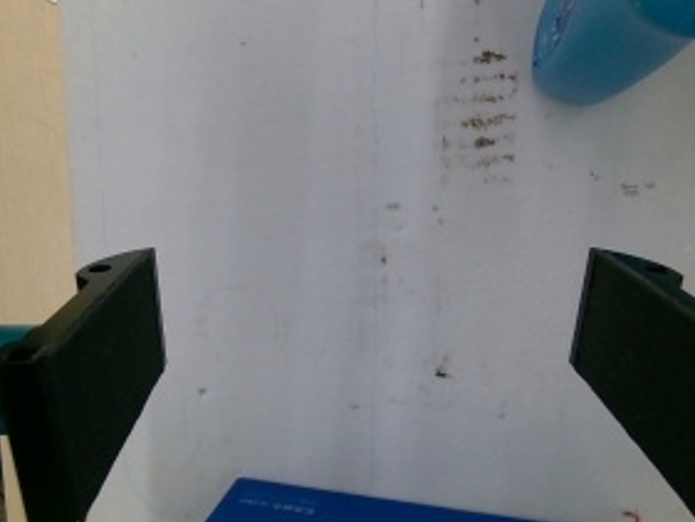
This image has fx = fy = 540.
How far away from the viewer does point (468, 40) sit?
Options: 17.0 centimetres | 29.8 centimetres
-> 29.8 centimetres
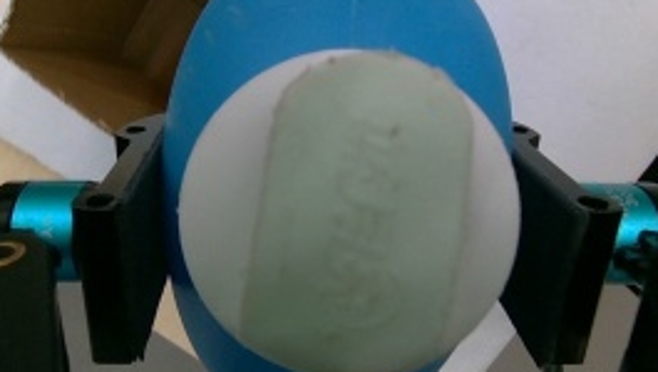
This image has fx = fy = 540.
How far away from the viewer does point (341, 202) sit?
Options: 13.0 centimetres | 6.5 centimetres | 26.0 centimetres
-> 6.5 centimetres
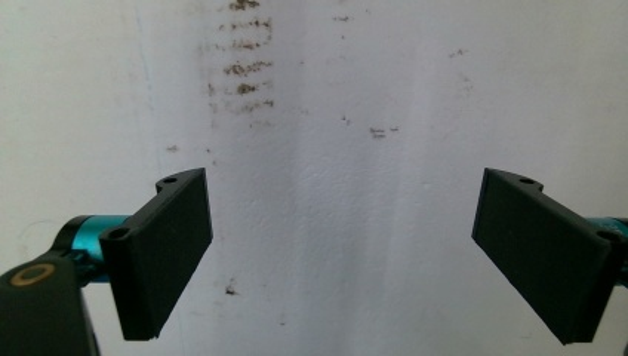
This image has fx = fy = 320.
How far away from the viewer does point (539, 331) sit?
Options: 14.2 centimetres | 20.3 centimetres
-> 20.3 centimetres
